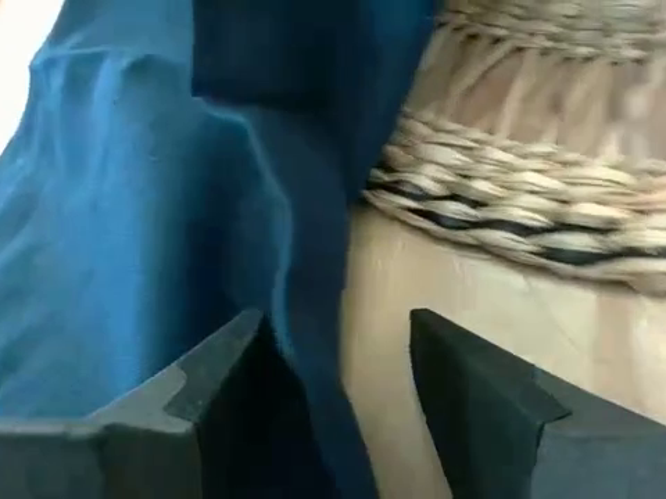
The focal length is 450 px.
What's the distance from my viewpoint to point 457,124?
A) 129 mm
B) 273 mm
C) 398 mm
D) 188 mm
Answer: A
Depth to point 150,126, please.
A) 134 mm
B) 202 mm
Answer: A
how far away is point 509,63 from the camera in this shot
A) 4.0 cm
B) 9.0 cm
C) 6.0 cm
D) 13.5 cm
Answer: D
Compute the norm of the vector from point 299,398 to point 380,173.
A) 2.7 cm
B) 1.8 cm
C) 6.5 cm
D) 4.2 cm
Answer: C
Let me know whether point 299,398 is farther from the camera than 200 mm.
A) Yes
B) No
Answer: B
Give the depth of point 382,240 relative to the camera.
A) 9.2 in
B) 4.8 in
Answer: B
